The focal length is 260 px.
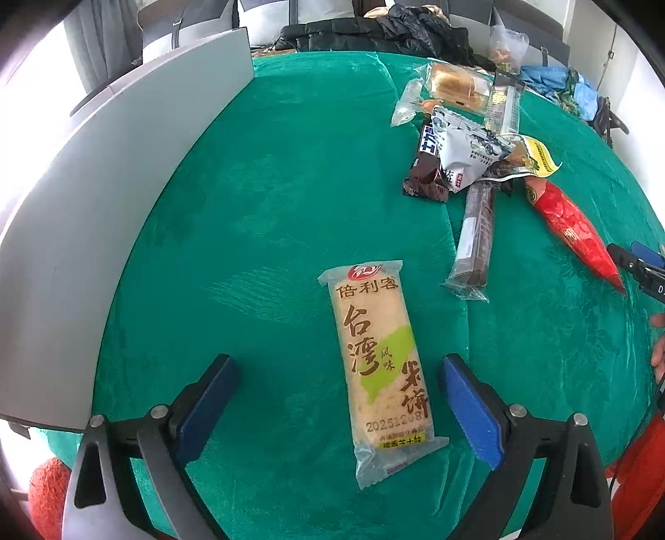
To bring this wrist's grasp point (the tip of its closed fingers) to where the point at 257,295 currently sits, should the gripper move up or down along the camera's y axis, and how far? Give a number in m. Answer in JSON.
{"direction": "up", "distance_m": 0.029}

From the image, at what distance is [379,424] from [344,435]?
2.2 cm

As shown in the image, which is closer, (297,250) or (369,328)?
(369,328)

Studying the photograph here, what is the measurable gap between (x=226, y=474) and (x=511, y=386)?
0.149 meters

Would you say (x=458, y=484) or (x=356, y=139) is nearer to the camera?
(x=458, y=484)

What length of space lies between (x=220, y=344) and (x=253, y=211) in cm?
8.7

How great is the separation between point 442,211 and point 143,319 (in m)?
0.202

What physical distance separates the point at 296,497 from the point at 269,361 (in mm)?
68

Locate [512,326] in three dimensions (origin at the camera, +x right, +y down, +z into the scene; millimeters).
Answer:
(99, 23, 118)

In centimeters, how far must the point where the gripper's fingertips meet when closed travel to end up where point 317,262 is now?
4.8

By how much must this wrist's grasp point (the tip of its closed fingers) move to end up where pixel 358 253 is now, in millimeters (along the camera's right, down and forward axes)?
(13, -52, 9)

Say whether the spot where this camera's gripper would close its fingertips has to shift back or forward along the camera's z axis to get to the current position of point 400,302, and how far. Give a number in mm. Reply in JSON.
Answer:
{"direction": "back", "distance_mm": 21}

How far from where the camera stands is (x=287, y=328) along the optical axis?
0.398 ft

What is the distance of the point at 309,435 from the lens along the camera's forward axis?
0.325ft

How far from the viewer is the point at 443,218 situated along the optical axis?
15.0 cm

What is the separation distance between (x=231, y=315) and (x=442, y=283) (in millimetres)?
112

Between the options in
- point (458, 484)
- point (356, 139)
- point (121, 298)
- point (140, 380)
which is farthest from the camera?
point (356, 139)

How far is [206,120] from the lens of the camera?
0.207 metres

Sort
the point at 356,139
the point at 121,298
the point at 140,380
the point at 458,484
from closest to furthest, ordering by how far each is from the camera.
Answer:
1. the point at 458,484
2. the point at 140,380
3. the point at 121,298
4. the point at 356,139

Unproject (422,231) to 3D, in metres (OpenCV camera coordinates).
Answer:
(0.052, -0.032, 0.146)

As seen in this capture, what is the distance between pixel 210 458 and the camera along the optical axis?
9.2 cm

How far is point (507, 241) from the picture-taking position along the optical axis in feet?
0.469

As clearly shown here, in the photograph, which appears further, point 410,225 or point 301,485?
point 410,225

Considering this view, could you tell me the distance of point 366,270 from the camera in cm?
11.6

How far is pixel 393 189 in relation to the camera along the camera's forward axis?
16.2 cm

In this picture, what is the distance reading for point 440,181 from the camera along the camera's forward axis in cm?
14.9

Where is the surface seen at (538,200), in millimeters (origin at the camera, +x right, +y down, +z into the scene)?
(161, -67, 148)
